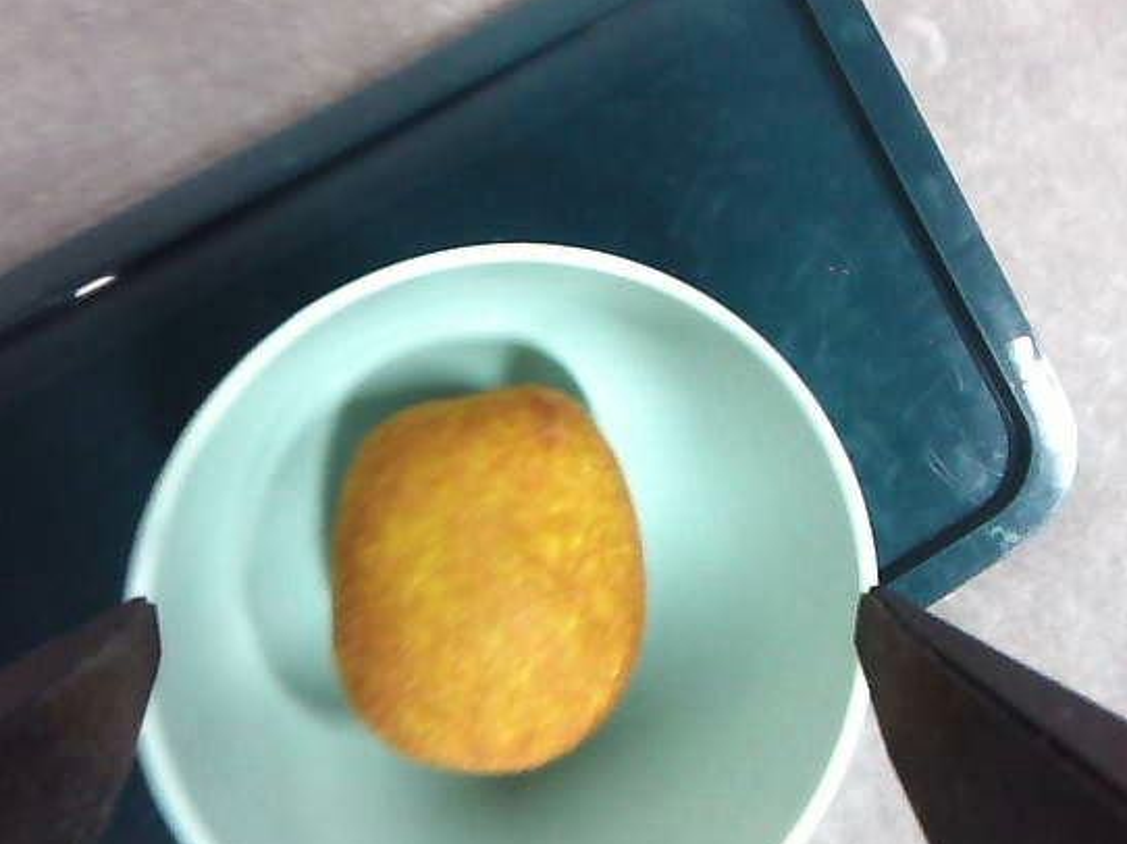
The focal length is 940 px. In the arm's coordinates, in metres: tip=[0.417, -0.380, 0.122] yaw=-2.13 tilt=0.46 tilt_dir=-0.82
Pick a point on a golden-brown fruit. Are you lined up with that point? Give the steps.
Golden-brown fruit: at (487, 578)
Spot straight below the gripper: (493, 586)
Gap right in the picture ≈ -0.001 m
Gap up in the picture ≈ 0.001 m
Picture right, in the arm's axes = (cos(yaw), sin(yaw)) = (cos(-2.13), sin(-2.13)) = (-0.531, -0.848)
Picture up, in the arm's axes = (-sin(yaw), cos(yaw)) = (0.848, -0.531)
Move = gap right × picture right + gap up × picture up = -0.001 × (-0.531, -0.848) + 0.001 × (0.848, -0.531) = (0.001, 0.000) m
New position = tip + move = (0.417, -0.380) + (0.001, 0.000) = (0.418, -0.380) m
Length of the move = √(0.001² + 0.000²) = 0.001 m
Lined up (within 0.02 m)? 0.001 < 0.02, so yes
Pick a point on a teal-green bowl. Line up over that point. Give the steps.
Teal-green bowl: at (724, 493)
Spot straight below the gripper: (493, 586)
Gap right in the picture ≈ 0.049 m
Gap up in the picture ≈ 0.014 m
Picture right, in the arm's axes = (cos(yaw), sin(yaw)) = (cos(-2.13), sin(-2.13)) = (-0.531, -0.848)
Picture up, in the arm's axes = (-sin(yaw), cos(yaw)) = (0.848, -0.531)
Move = gap right × picture right + gap up × picture up = 0.049 × (-0.531, -0.848) + 0.014 × (0.848, -0.531) = (-0.014, -0.049) m
New position = tip + move = (0.417, -0.380) + (-0.014, -0.049) = (0.403, -0.429) m
Length of the move = √((-0.014)² + (-0.049)²) = 0.051 m
Lined up to begin with (within 0.02 m)? 0.051 ≥ 0.02, so no
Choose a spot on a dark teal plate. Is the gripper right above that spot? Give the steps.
Dark teal plate: at (666, 165)
Spot straight below the gripper: (493, 586)
Gap right in the picture ≈ 0.046 m
Gap up in the picture ≈ 0.089 m
Picture right, in the arm's axes = (cos(yaw), sin(yaw)) = (cos(-2.13), sin(-2.13)) = (-0.531, -0.848)
Picture up, in the arm's axes = (-sin(yaw), cos(yaw)) = (0.848, -0.531)
Move = gap right × picture right + gap up × picture up = 0.046 × (-0.531, -0.848) + 0.089 × (0.848, -0.531) = (0.051, -0.086) m
New position = tip + move = (0.417, -0.380) + (0.051, -0.086) = (0.468, -0.466) m
Length of the move = √(0.051² + (-0.086)²) = 0.100 m
Lined up (within 0.02 m)? 0.100 ≥ 0.02, so no
